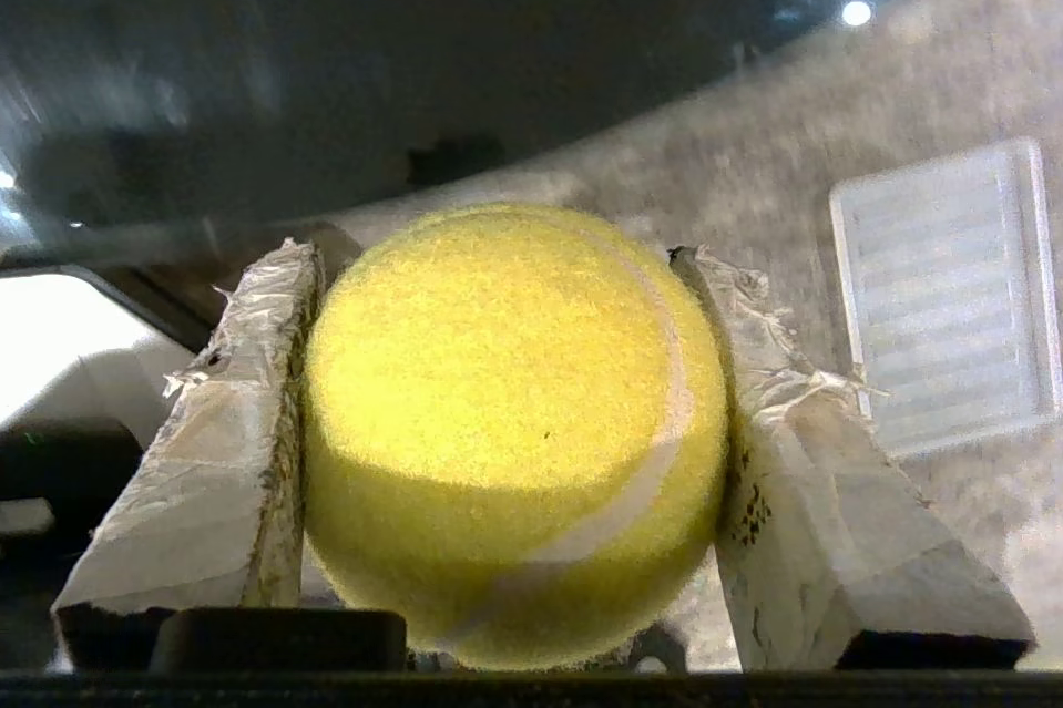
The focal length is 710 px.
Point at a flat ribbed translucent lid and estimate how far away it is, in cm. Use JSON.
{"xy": [946, 299], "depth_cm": 65.2}
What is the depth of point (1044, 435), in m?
0.667
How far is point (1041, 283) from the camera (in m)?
0.647
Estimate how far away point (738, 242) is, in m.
0.652
